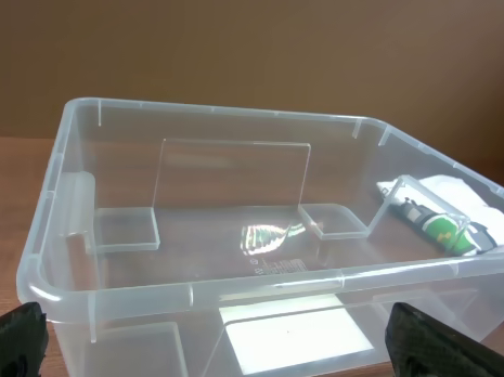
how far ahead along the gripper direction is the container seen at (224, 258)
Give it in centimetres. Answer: 24.2
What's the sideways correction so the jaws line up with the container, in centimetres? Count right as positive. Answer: 0.5
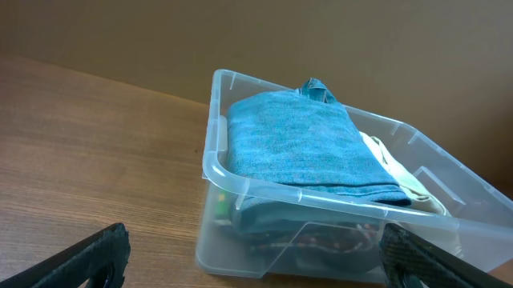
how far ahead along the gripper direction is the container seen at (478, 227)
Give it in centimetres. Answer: 11.2
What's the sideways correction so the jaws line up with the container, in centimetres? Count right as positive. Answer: 20.6
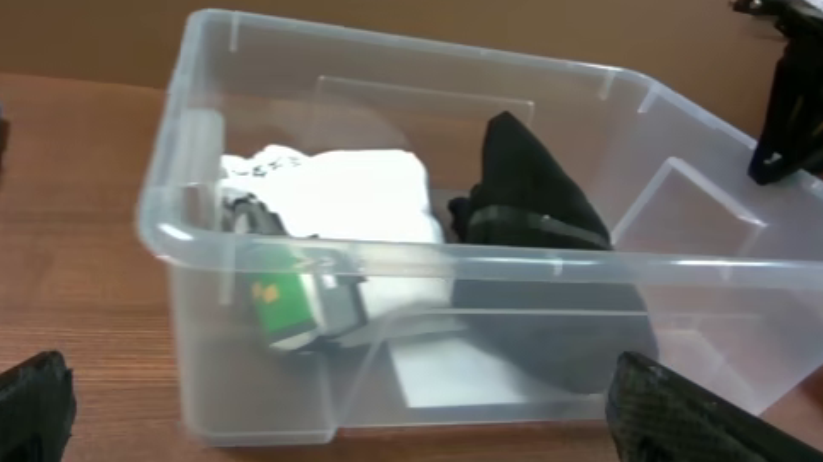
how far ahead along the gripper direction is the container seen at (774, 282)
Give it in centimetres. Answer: 11.5
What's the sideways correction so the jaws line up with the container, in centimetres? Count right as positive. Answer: 17.7
